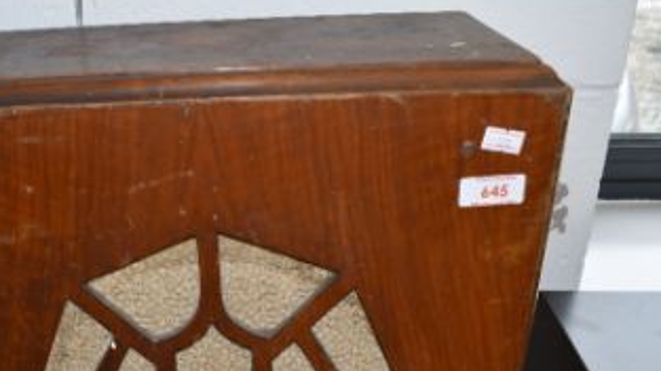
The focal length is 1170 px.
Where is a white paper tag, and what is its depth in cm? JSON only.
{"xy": [493, 190], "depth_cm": 73.9}
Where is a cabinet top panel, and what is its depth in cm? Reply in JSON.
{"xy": [205, 64], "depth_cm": 75.2}
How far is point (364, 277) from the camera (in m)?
0.774
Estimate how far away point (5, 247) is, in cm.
76.5
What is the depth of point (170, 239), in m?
0.759
